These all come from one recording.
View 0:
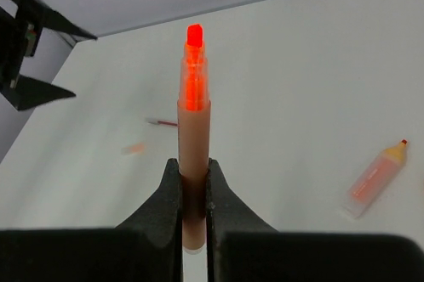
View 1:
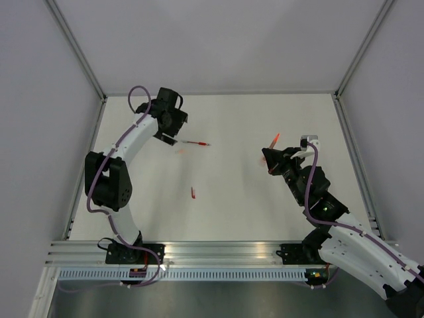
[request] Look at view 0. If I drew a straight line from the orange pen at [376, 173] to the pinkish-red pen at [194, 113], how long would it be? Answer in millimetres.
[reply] That's roughly 312 mm.
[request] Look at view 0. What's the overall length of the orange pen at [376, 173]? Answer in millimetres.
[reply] Around 99 mm long.
